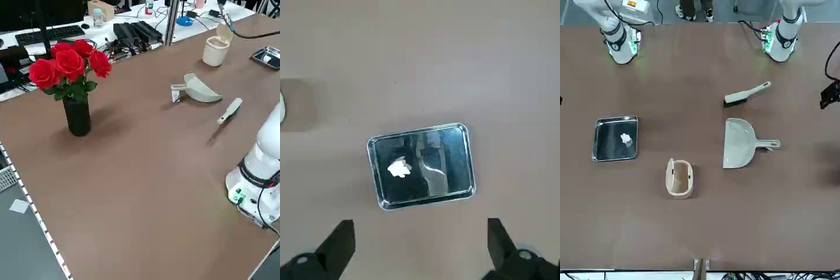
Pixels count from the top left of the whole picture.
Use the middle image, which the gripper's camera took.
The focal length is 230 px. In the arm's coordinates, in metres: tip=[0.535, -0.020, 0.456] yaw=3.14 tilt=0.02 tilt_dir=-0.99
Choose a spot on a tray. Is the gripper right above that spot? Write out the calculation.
Tray: pixel (421, 165)
Going straight down, the gripper lands at: (434, 144)
Offset right in the image ≈ -0.033 m
Offset up in the image ≈ -0.055 m
Image right, in the arm's axes = (cos(yaw), sin(yaw)) = (cos(3.14), sin(3.14)) = (-1.000, 0.002)
Image up, in the arm's axes = (-sin(yaw), cos(yaw)) = (-0.002, -1.000)
Move = offset right * image right + offset up * image up = -0.033 * (-1.000, 0.002) + (-0.055) * (-0.002, -1.000) = (0.033, 0.055) m
New position = tip + move = (0.535, -0.020) + (0.033, 0.055) = (0.568, 0.035) m
Distance to move = sqrt(0.033^2 + 0.055^2) = 0.064 m
Lined up (within 0.02 m)? 0.064 >= 0.02, so no
